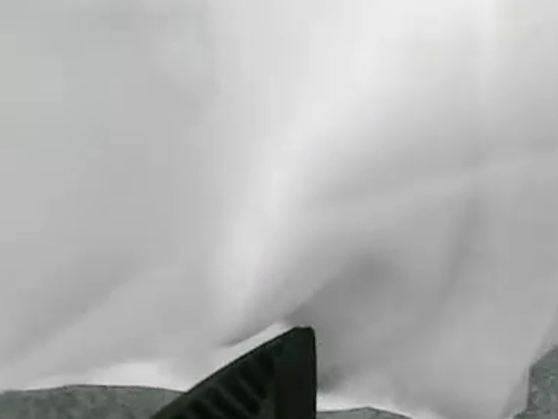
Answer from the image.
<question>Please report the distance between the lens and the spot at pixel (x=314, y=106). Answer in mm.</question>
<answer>111 mm</answer>
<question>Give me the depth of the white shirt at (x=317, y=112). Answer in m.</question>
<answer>0.112 m</answer>
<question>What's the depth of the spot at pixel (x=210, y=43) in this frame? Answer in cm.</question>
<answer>10.9 cm</answer>
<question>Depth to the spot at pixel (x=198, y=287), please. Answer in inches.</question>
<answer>5.3 in</answer>
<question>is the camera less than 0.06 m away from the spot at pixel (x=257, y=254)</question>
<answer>No</answer>
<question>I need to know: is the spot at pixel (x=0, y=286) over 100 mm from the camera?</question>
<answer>Yes</answer>
